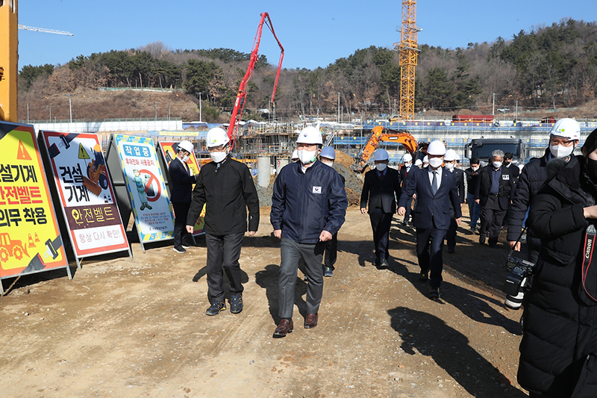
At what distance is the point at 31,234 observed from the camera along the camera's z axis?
6.16 meters

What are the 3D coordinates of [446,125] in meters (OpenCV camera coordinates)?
(18.64, -9.30, 56.12)

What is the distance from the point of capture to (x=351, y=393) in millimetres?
3639

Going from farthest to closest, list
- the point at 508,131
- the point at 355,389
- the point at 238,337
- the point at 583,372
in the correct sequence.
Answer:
the point at 508,131 → the point at 238,337 → the point at 355,389 → the point at 583,372

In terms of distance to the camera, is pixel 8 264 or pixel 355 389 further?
pixel 8 264

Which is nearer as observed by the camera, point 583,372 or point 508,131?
point 583,372

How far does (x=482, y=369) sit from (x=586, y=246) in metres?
2.12

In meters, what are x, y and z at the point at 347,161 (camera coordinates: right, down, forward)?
(2.66, -2.03, 24.30)

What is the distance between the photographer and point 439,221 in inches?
245

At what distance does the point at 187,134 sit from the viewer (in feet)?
192

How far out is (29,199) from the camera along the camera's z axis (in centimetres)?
625

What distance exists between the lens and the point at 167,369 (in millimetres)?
3975

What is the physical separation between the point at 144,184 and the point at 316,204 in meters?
4.95

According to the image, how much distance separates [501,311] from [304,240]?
2.99 m

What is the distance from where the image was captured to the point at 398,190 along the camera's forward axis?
811 centimetres

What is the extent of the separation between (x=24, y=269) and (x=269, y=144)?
54.7m

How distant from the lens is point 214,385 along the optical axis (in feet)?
12.2

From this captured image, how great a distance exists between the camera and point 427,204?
6.31m

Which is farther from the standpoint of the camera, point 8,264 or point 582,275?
point 8,264

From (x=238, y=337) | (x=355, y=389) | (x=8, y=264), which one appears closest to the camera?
(x=355, y=389)

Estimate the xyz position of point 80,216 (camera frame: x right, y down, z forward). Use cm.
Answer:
(-348, 29, 713)

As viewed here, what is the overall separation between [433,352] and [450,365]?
294 mm

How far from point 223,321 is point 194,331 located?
0.41 metres
